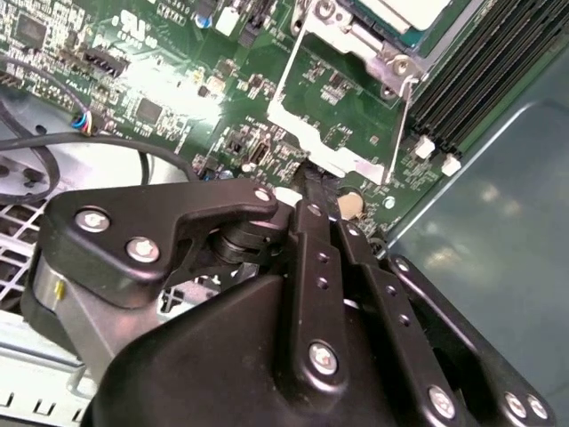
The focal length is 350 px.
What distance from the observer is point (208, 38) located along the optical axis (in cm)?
16.4

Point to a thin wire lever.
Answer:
(399, 137)

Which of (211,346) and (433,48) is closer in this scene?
(211,346)

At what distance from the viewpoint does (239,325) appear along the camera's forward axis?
7.0 cm

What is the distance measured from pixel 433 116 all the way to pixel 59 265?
0.181 meters

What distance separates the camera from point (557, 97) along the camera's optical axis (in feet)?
0.556

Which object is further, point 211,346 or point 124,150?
point 124,150

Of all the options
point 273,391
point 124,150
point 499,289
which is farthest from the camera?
point 124,150

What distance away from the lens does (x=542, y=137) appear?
0.168 meters

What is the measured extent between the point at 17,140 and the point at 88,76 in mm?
45

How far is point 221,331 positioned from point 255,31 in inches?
5.06

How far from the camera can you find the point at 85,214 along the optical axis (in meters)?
0.071

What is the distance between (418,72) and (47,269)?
17.4 cm

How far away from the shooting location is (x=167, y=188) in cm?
9.2

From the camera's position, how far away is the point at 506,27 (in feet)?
0.548

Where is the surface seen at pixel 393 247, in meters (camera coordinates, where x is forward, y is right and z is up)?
(0.228, 0.071, -0.023)

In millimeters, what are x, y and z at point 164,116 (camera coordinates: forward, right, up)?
(183, -61, 50)

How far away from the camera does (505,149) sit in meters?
0.184

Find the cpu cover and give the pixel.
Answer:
(306, 132)
